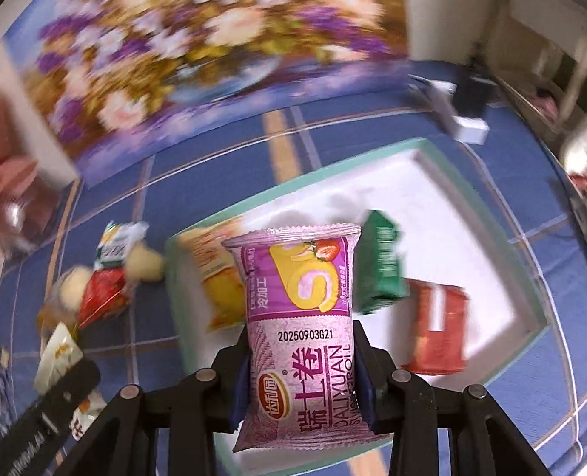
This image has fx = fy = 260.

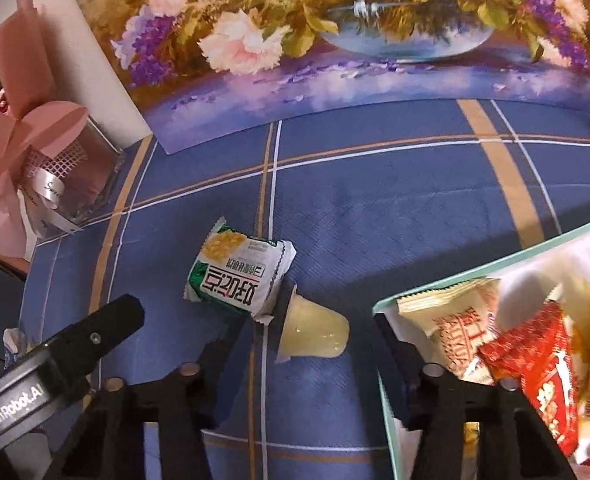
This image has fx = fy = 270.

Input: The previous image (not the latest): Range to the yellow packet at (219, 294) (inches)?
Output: 7.7 inches
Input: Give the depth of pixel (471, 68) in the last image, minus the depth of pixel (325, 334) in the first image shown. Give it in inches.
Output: 3.9 inches
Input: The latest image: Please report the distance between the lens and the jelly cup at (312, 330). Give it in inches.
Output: 5.5 inches
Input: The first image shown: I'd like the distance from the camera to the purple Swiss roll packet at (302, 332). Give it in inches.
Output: 3.3 inches
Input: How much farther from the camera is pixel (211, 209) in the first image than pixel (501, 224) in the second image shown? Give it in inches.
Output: 5.2 inches
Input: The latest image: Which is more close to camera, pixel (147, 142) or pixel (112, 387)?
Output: pixel (112, 387)
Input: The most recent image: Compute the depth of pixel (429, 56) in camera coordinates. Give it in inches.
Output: 7.3 inches
